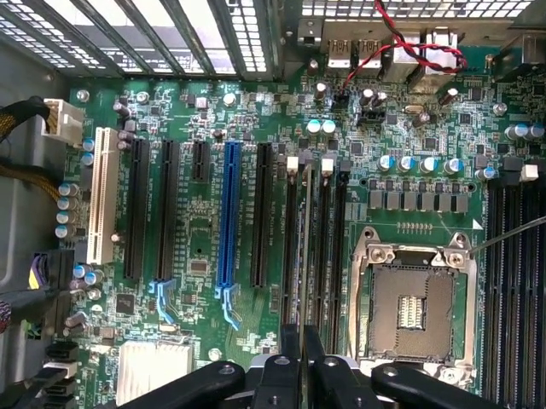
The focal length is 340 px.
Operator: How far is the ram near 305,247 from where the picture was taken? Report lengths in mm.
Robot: approximately 209 mm
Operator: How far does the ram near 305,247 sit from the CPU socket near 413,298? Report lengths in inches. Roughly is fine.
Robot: approximately 3 in
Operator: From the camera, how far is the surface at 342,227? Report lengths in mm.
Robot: approximately 209 mm
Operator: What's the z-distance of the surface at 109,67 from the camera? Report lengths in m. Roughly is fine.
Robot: approximately 0.21 m
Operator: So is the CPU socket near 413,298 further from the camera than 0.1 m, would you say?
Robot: yes
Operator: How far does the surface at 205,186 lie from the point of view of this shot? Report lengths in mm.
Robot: approximately 220 mm
